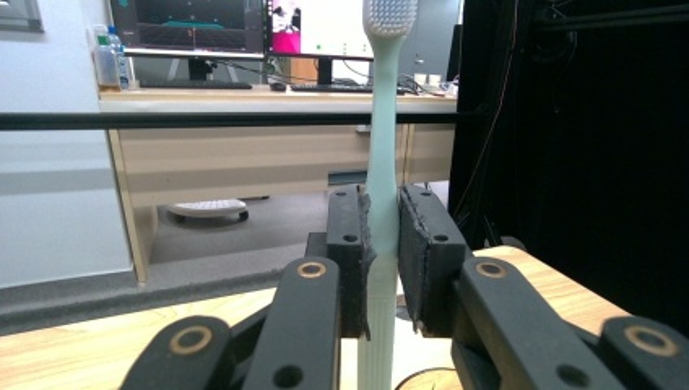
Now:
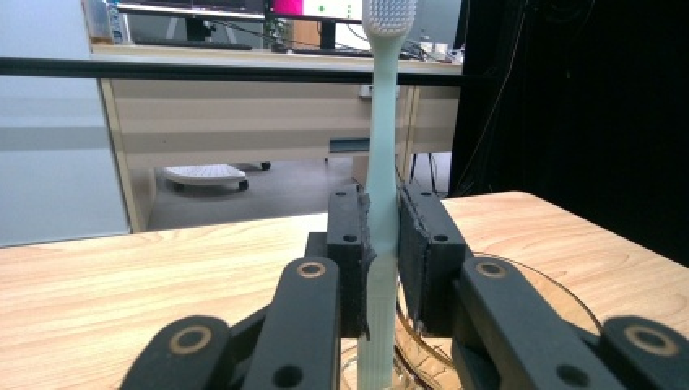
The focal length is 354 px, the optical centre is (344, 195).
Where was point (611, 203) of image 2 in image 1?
[603, 235]
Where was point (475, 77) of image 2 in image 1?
[468, 114]
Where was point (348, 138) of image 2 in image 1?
[346, 171]
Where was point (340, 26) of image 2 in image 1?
[336, 62]
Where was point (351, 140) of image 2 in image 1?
[350, 173]
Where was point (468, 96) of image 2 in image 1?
[461, 131]
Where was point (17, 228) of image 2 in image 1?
[22, 268]
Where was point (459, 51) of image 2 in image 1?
[451, 83]
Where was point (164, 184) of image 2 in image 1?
[166, 216]
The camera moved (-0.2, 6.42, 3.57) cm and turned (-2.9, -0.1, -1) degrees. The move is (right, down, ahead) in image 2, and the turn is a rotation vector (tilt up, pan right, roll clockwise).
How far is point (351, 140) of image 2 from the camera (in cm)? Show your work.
Match in image 1: (350, 173)
Lens distortion: small
Corrected for the turn = (350, 173) rotated by (2.9, 0.1, 1) degrees = (351, 155)
Shift in y = 155 - 140 = 15 px
Pixels from centre = 155 - 195 = -40 px
Depth = (focal length · move down - pixels from centre · move ahead) / shift = (354 · 6.42 - (-40) · 3.57) / 15 = (2272.68 - (-142.8)) / 15 = 2415.48 / 15 = 161.0 cm
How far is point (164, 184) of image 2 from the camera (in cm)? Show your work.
Match in image 1: (166, 216)
Lens distortion: small
Corrected for the turn = (166, 216) rotated by (2.9, 0.1, 1) degrees = (167, 195)
Shift in y = 195 - 184 = 11 px
Pixels from centre = 195 - 195 = 0 px
Depth = (focal length · move down - pixels from centre · move ahead) / shift = (354 · 6.42 - 0 · 3.57) / 11 = (2272.68 - 0) / 11 = 2272.68 / 11 = 206.6 cm
